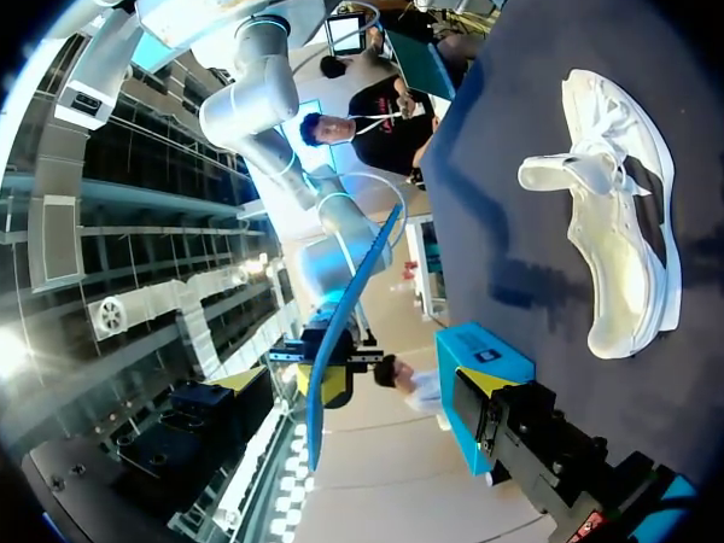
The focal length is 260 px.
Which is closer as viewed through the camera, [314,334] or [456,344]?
[314,334]

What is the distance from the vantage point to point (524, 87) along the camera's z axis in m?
0.264

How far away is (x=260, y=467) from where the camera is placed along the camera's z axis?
3.650 meters

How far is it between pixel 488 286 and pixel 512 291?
4.96 inches

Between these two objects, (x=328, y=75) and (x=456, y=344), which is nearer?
(x=456, y=344)

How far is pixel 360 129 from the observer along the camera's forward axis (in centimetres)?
126.5

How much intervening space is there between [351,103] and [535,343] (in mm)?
1451

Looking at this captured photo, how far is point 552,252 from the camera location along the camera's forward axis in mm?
333

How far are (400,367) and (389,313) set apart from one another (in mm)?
910

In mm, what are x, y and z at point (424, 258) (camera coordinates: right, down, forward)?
(460, -94, 1856)

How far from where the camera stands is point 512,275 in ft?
1.595

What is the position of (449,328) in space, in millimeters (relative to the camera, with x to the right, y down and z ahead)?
(280, 183, 770)

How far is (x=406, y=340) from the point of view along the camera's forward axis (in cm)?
263.8

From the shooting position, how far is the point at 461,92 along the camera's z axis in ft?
1.542

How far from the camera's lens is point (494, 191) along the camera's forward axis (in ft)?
1.604

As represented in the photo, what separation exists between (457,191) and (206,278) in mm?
4906

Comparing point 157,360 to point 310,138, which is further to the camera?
point 157,360

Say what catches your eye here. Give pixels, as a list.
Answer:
- hanging insole [334,330]
- shoe [619,210]
